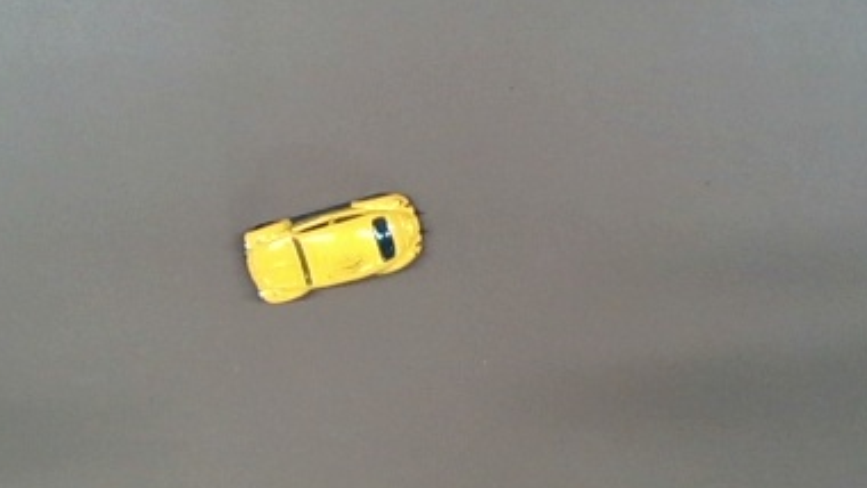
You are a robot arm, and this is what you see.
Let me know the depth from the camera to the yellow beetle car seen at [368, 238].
Roughly 508 mm.

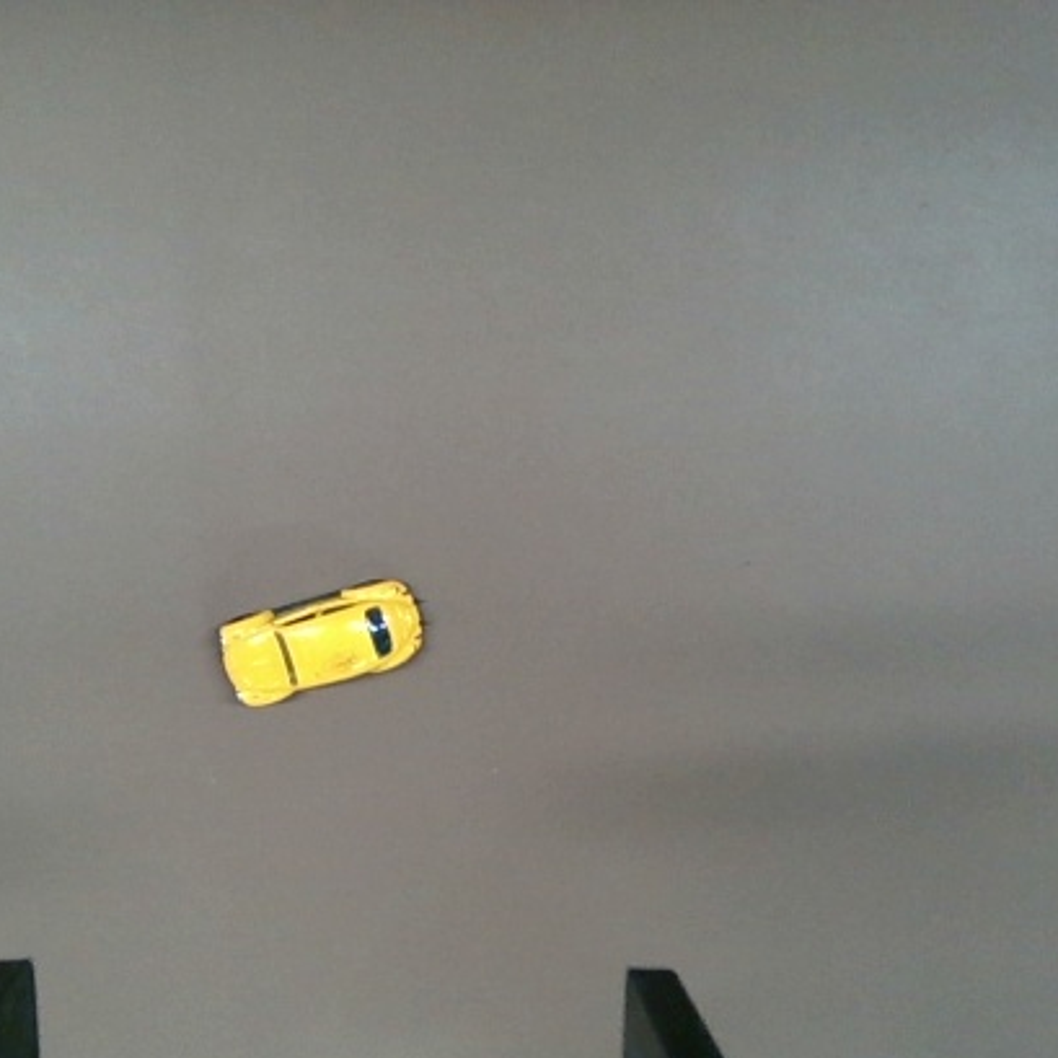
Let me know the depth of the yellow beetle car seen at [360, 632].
Roughly 506 mm.

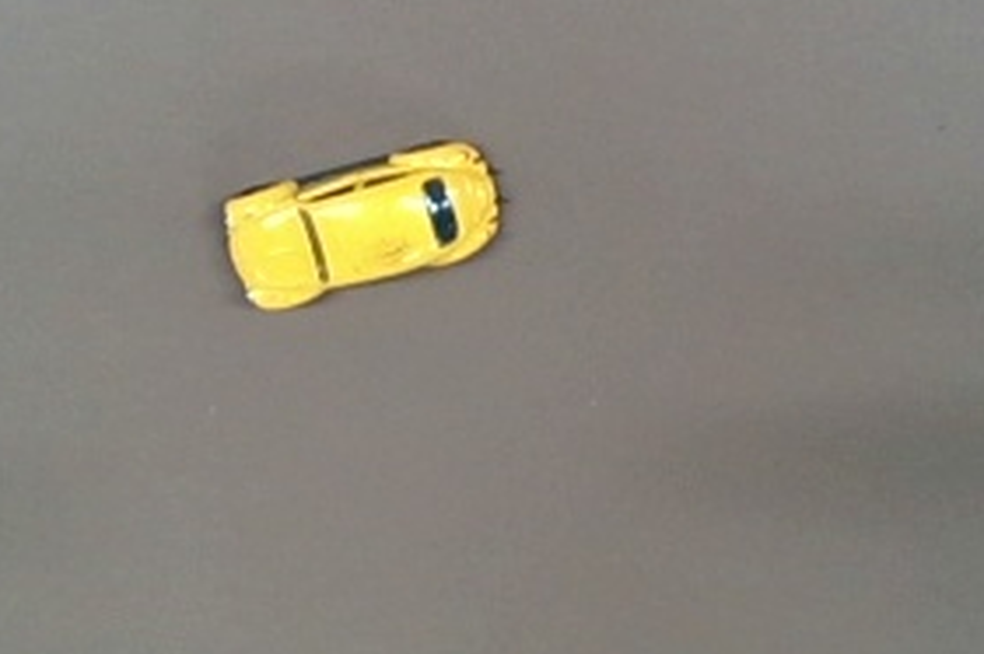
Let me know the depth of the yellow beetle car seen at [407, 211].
Roughly 505 mm.

